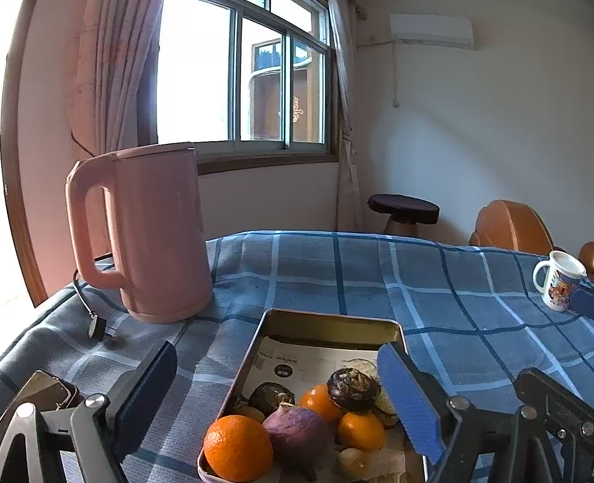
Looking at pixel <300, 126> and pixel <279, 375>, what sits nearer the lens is pixel <279, 375>.
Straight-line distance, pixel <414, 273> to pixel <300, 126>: 196.9 cm.
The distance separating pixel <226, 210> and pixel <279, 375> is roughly 125.7 cm.
